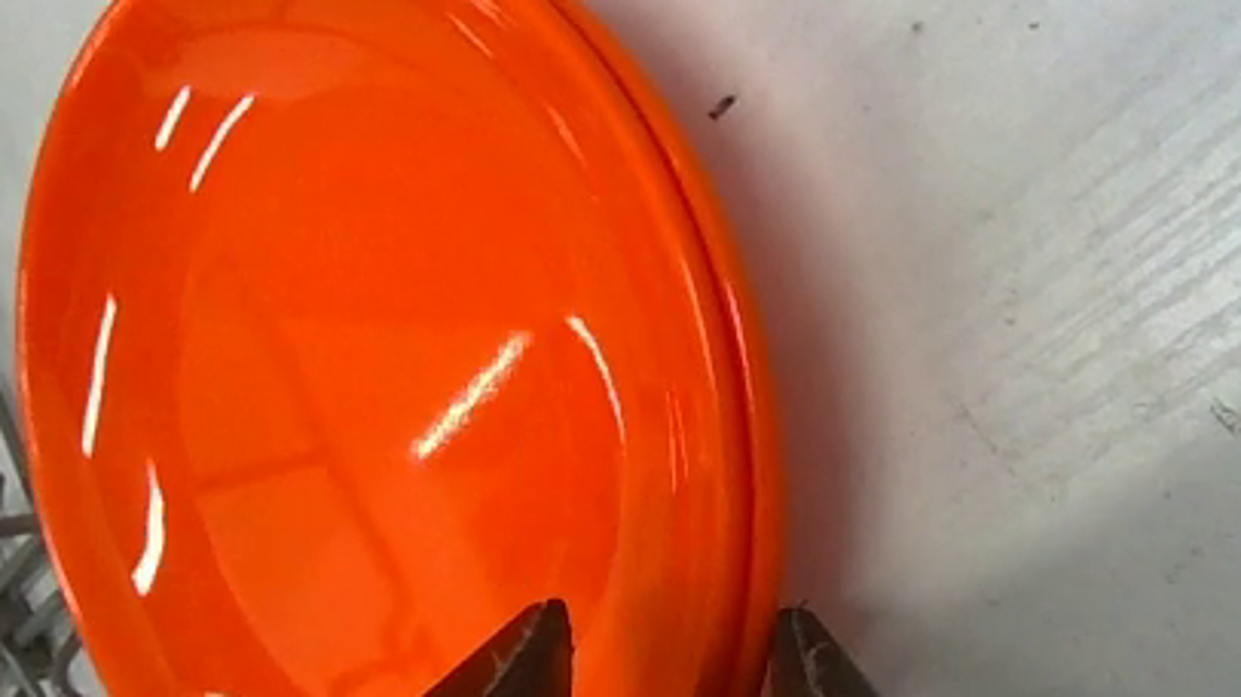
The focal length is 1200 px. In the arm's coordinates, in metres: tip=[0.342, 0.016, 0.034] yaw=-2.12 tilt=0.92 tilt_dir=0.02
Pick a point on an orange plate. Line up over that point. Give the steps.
Orange plate: pixel (389, 359)
Going straight down, the gripper lands at: (703, 628)
Offset right in the picture ≈ -0.067 m
Offset up in the picture ≈ 0.033 m
Picture right, in the arm's axes = (cos(yaw), sin(yaw)) = (cos(-2.12), sin(-2.12)) = (-0.522, -0.853)
Picture up, in the arm's axes = (-sin(yaw), cos(yaw)) = (0.853, -0.522)
Move = offset right * picture right + offset up * picture up = -0.067 * (-0.522, -0.853) + 0.033 * (0.853, -0.522) = (0.063, 0.040) m
New position = tip + move = (0.342, 0.016) + (0.063, 0.040) = (0.405, 0.056) m
Length of the move = sqrt(0.063^2 + 0.040^2) = 0.075 m
Lined up to begin with (within 0.02 m)? 0.075 >= 0.02, so no
